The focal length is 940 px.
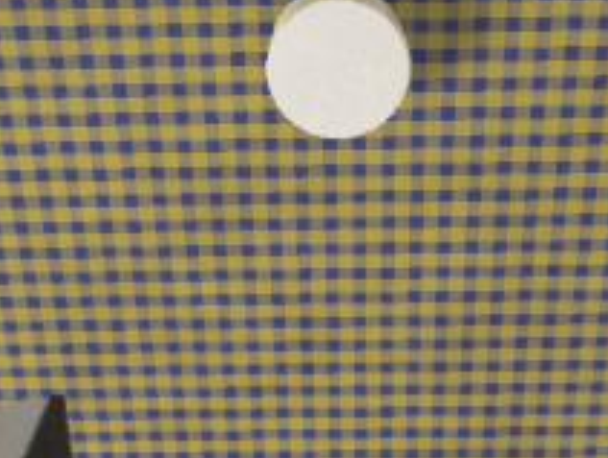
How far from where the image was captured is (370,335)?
0.365 m

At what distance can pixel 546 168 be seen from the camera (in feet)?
1.098

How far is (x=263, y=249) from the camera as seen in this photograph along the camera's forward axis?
351 mm

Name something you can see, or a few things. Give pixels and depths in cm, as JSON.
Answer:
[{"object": "cylinder", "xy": [338, 61], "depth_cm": 29.3}]

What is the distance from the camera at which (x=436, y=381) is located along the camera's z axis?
14.70 inches

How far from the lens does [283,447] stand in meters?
0.388

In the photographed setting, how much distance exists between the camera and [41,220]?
348mm
